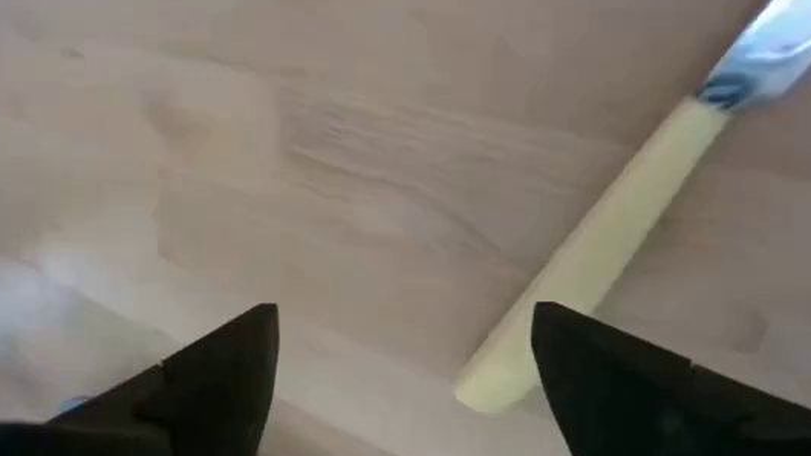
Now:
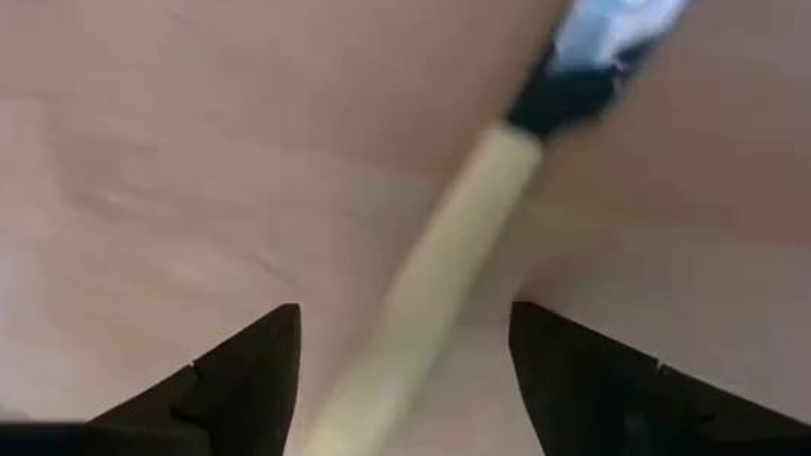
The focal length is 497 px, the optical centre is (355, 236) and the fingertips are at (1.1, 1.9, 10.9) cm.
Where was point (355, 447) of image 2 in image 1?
[522, 377]
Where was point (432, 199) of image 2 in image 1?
[618, 162]
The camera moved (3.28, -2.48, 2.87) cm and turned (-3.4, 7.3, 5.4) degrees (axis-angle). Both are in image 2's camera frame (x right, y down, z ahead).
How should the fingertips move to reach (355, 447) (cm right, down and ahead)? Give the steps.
Match in image 1: (522, 377)
Lens distortion: small
With the camera's turn undone = (522, 377) rotated by (3.4, -7.3, -5.4) degrees = (463, 329)
Parallax in y = 329 - 447 = -118 px
Pixels from centre = 329 - 236 = 93 px
Depth = (focal length · move down - pixels from centre · move ahead) / parallax = (497 · (-2.48) - 93 · 2.87) / (-118) = (-1232.56 - 266.91) / (-118) = -1499.47 / (-118) = 12.7 cm
Right of the camera = (x - centre x) · depth / focal length = (355 - 355) · 12.7 / 497 = 0.0 cm
Down from the camera = (y - centre y) · depth / focal length = (447 - 236) · 12.7 / 497 = 5.4 cm
Offset = (right, down, depth) - fingertips = (0.0, 5.4, 12.7) - (1.1, 1.9, 10.9) = (-1.1, 3.5, 1.8) cm
Would closing now pinch that exact spot? no
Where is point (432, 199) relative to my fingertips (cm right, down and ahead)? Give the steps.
Match in image 1: (618, 162)
Lens distortion: small
With the camera's turn undone = (618, 162) rotated by (3.4, -7.3, -5.4) degrees = (535, 116)
Parallax in x = 535 - 432 = 103 px
Pixels from centre = 535 - 355 = 180 px
Depth = (focal length · move right - pixels from centre · move ahead) / parallax = (497 · 3.28 - 180 · 2.87) / 103 = (1630.16 - 516.6) / 103 = 1113.56 / 103 = 10.8 cm
Right of the camera = (x - centre x) · depth / focal length = (432 - 355) · 10.8 / 497 = 1.7 cm
Down from the camera = (y - centre y) · depth / focal length = (199 - 236) · 10.8 / 497 = -0.8 cm
Offset = (right, down, depth) - fingertips = (1.7, -0.8, 10.8) - (1.1, 1.9, 10.9) = (0.6, -2.7, -0.1) cm
Would closing now pinch that exact spot? no
